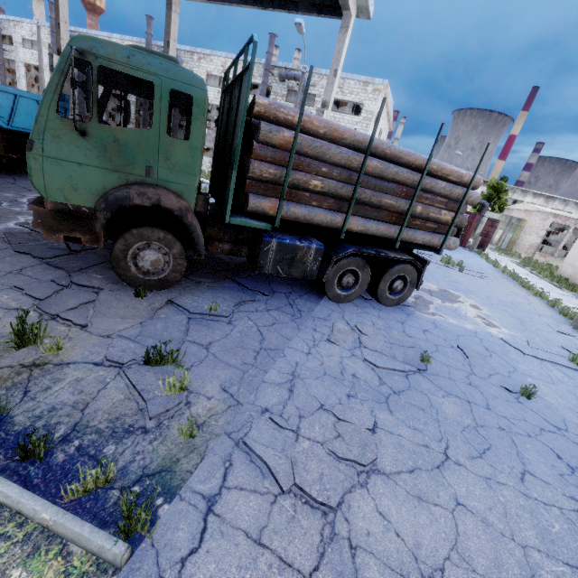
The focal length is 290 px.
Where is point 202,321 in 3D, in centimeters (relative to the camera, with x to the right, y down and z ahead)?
(-150, 56, 502)

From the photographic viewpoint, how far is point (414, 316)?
7660 mm

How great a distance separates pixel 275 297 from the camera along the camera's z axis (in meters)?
6.64

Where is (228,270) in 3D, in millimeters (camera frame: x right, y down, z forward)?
(-1572, -477, 7453)

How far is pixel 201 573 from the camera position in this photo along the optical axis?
2.05 m

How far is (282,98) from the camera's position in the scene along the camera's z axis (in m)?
27.5

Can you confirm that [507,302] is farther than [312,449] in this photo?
Yes

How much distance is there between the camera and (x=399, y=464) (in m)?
3.29

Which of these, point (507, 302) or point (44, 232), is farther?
point (507, 302)

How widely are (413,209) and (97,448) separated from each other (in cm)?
668

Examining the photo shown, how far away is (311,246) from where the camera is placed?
599 centimetres

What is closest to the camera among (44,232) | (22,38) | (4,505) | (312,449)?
(4,505)

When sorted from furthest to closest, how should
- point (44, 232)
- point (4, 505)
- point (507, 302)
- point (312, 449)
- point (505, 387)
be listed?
point (507, 302) → point (505, 387) → point (44, 232) → point (312, 449) → point (4, 505)

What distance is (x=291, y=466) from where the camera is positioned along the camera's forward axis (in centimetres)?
292

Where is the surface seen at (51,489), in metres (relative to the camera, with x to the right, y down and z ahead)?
(-1.88, 1.59, 2.28)

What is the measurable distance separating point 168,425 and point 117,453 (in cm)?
49

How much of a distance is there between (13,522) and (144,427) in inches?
41.1

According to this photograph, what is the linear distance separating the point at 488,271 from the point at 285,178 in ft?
57.5

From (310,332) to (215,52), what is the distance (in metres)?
33.7

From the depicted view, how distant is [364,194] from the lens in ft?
19.2

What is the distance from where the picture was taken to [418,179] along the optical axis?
6137 millimetres

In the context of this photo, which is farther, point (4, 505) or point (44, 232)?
point (44, 232)

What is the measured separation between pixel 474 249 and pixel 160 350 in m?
28.4
